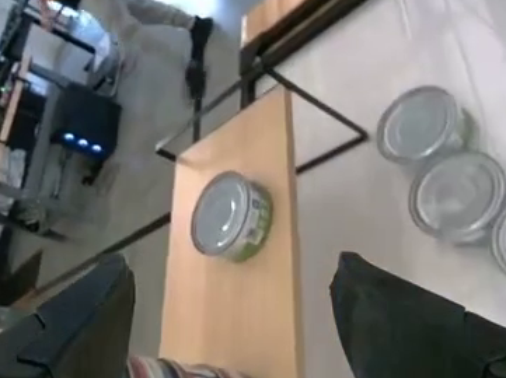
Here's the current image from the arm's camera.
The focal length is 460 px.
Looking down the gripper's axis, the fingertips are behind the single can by 304 millimetres.
